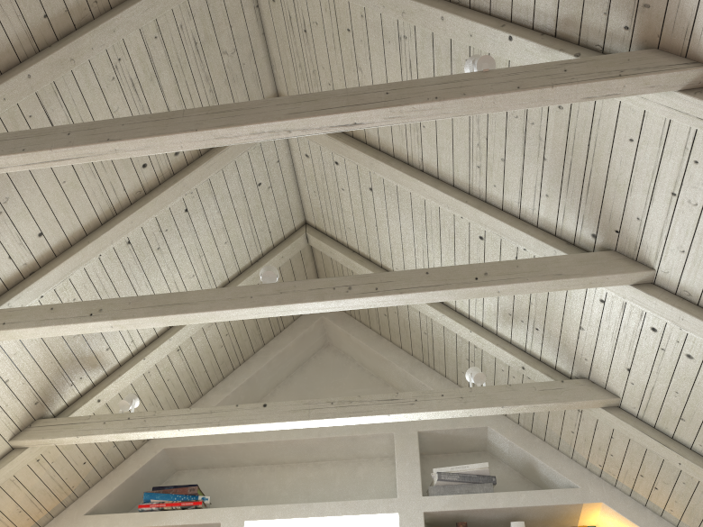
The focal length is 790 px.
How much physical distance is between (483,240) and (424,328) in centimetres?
72

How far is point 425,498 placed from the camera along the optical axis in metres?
2.97

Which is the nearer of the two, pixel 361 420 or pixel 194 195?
pixel 361 420

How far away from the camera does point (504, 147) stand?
2270mm

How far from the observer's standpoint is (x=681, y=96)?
174cm

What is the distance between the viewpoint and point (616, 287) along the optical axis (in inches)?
87.3

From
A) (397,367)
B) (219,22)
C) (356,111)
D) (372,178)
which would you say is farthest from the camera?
(397,367)

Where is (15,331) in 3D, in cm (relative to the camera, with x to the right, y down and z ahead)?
(-99, 20, 228)

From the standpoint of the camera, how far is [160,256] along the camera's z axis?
2871mm

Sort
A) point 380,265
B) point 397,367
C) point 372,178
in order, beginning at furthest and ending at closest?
point 397,367
point 380,265
point 372,178

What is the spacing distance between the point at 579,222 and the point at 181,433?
4.85 ft

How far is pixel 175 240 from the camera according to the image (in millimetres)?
2889

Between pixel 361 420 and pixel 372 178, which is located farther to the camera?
pixel 372 178

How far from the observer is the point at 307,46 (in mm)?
2638

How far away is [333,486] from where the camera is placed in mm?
3267

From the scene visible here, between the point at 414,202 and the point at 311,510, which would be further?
the point at 311,510

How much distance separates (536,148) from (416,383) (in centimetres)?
146

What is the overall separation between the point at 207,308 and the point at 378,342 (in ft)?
4.60

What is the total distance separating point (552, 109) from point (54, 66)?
1.33 m

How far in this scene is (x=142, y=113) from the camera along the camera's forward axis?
255 cm

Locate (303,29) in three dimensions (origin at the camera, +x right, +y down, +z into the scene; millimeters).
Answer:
(-155, -728, 2601)

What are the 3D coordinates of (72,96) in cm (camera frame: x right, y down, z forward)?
(-81, -48, 234)

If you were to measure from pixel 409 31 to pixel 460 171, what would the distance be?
441 mm
